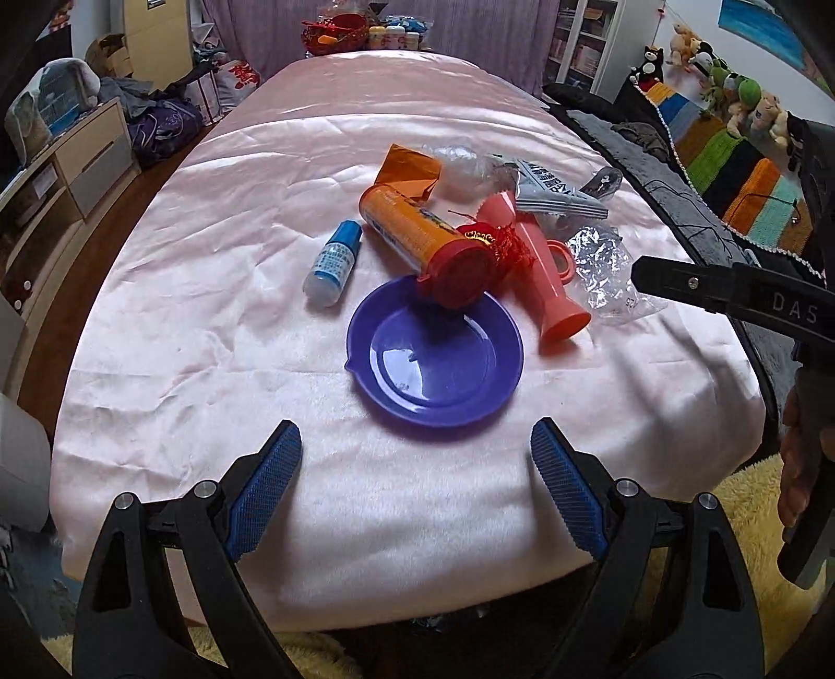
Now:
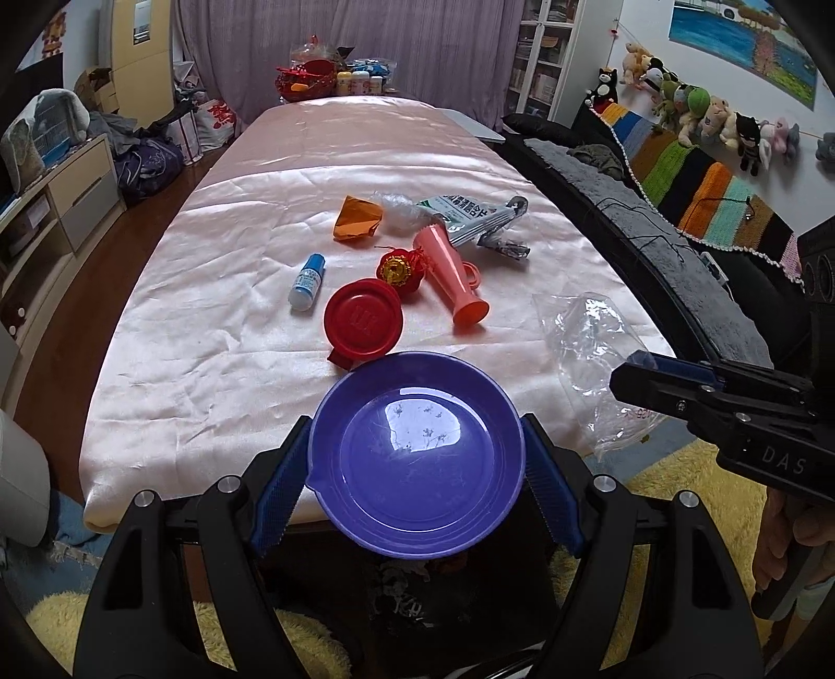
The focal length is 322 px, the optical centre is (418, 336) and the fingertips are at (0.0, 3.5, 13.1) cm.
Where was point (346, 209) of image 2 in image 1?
[391, 162]
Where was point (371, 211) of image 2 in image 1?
[426, 166]
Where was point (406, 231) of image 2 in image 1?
[469, 195]
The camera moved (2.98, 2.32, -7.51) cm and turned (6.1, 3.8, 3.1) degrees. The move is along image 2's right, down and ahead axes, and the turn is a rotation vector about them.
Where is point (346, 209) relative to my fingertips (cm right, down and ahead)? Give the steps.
Same point in image 1: (391, 162)
Lens distortion: too large to triangulate
Depth by eye: about 28.6 cm
Right of the camera: about -6.8 cm
Down from the camera: about -12.1 cm
From the fingertips = (right, down, depth) - fingertips = (-6.8, -12.1, 28.6) - (0.0, 3.5, 13.1) = (-6.8, -15.6, 15.5) cm
Would closing now pinch that exact spot? no
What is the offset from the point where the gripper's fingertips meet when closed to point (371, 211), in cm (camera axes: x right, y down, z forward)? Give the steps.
Same point in image 1: (426, 166)
Lens distortion: too large to triangulate
Depth by eye: about 28.9 cm
Right of the camera: about -4.4 cm
Down from the camera: about -11.9 cm
From the fingertips = (right, down, depth) - fingertips = (-4.4, -11.9, 28.9) - (0.0, 3.5, 13.1) = (-4.4, -15.4, 15.8) cm
Would closing now pinch that exact spot? no
